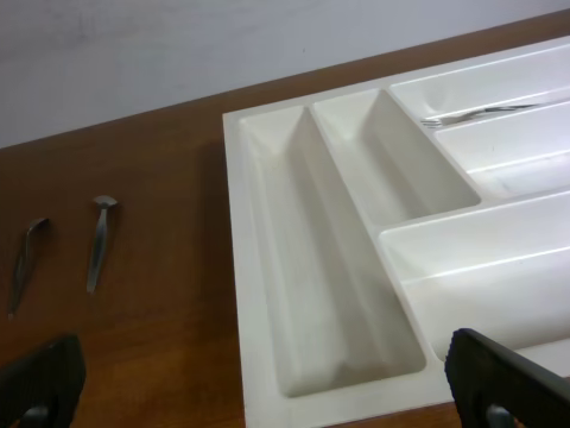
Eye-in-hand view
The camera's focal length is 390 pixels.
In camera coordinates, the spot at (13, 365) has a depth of 7.1cm.
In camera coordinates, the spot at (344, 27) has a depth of 58.9cm.
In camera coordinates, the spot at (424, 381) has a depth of 20.0cm.
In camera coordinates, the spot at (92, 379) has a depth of 26.0cm.
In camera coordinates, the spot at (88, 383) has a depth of 25.8cm.
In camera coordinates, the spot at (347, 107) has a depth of 42.1cm.
